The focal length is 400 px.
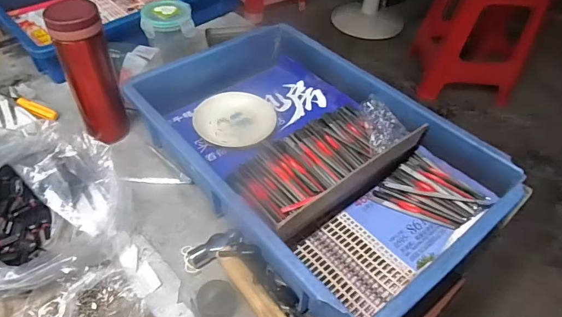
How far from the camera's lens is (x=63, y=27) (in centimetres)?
43.3

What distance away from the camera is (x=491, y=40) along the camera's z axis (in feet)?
6.573

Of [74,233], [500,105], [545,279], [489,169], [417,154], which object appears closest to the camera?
[74,233]

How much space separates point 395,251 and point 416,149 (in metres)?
0.149

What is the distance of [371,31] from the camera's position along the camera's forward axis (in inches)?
87.37

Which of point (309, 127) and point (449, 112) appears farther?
point (449, 112)

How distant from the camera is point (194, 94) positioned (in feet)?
2.023

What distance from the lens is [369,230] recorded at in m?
0.490

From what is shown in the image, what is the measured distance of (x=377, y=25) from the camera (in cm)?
220.2

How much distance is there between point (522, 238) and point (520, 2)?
85.2 cm

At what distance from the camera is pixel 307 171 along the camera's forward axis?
19.99 inches

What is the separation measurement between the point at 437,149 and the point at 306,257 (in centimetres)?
22.3

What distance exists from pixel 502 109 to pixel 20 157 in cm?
186.3

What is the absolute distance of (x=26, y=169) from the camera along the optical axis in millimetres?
437

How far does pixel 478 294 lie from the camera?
1350 mm

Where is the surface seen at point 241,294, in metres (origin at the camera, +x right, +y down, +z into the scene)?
(-0.041, 0.138, 0.404)

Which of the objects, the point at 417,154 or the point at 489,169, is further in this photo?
the point at 417,154

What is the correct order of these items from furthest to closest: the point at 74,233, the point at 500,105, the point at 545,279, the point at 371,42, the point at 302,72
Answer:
the point at 371,42, the point at 500,105, the point at 545,279, the point at 302,72, the point at 74,233

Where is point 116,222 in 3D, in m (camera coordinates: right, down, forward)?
(-0.189, 0.074, 0.446)

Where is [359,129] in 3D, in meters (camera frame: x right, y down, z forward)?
(0.108, -0.040, 0.573)

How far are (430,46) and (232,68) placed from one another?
138.7cm

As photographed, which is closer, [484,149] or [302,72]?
[484,149]

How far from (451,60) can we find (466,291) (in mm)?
913
